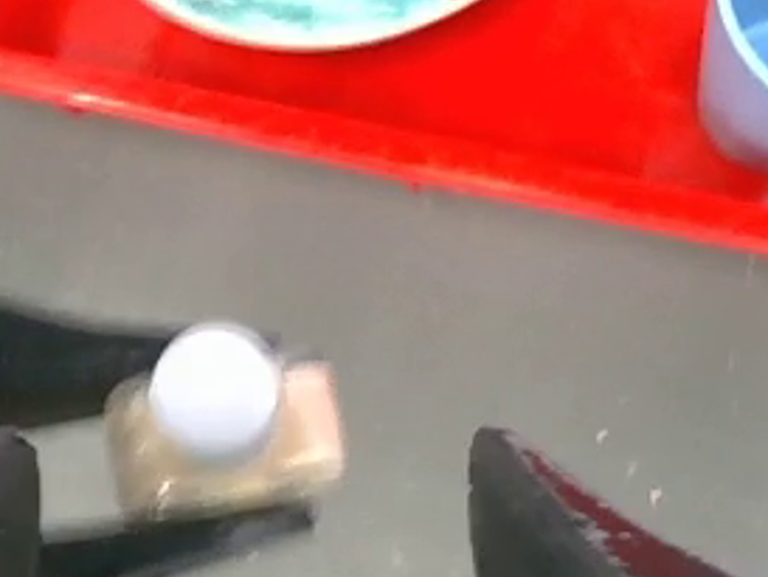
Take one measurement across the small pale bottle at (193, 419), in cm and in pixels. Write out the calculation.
Actual size ≈ 3.4 cm
Opposite edges: (109, 428), (336, 404)
Size in the image = √((336 - 109)² + (428 - 404)²) = 228 px
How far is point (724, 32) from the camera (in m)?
0.29
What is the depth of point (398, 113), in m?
0.43
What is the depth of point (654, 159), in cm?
41.1
